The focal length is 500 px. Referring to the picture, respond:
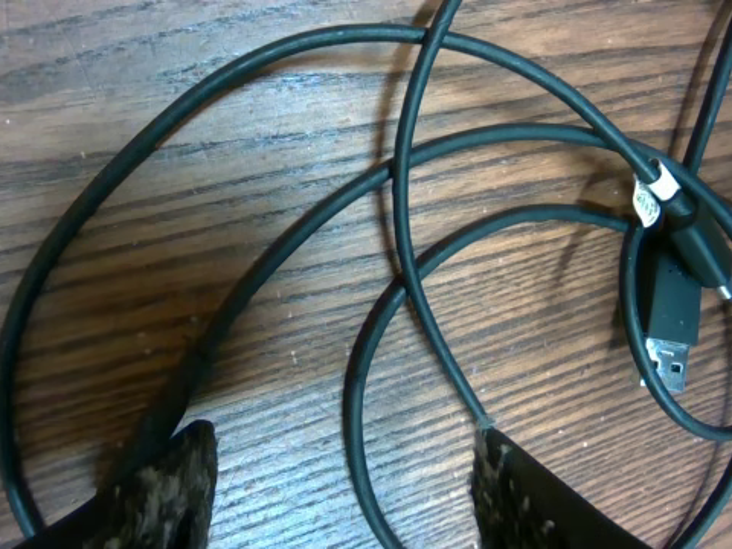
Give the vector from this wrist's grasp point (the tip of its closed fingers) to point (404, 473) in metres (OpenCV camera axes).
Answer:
(0.014, 0.017, 0.032)

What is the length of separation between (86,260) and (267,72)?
5.4 cm

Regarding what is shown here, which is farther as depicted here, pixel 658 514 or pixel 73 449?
pixel 658 514

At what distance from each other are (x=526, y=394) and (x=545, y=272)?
3.4 cm

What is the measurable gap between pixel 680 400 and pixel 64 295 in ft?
0.561

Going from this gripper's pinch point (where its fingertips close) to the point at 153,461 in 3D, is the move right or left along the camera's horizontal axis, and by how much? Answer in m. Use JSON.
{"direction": "left", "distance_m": 0.029}

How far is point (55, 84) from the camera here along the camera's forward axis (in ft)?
0.306

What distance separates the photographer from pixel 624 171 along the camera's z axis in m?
0.137

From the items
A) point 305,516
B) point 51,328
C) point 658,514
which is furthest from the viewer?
point 658,514

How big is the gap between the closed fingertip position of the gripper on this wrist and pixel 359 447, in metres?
0.027

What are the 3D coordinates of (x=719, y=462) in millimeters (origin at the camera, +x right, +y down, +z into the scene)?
(115, 61, 163)

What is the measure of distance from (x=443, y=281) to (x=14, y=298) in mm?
93

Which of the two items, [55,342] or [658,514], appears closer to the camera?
[55,342]

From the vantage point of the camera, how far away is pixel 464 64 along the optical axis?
0.389ft

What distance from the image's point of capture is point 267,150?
10.7 cm

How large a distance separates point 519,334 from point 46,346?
0.365ft

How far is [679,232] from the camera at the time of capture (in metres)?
0.124

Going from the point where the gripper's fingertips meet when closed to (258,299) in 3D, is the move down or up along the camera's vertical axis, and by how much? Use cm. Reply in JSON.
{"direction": "up", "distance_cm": 2.8}

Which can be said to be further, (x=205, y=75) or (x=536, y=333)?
(x=536, y=333)

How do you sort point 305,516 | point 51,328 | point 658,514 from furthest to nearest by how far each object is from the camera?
point 658,514 → point 305,516 → point 51,328

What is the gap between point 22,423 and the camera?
0.324 ft

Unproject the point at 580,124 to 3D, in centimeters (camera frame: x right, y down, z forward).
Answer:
(5.6, -3.9, 13.0)

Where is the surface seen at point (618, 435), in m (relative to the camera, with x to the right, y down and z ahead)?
(0.075, 0.048, 0.148)

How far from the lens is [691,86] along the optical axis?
0.140m

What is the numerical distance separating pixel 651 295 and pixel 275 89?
0.111 metres

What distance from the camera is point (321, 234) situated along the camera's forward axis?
0.371 feet

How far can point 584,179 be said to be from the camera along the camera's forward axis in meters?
0.133
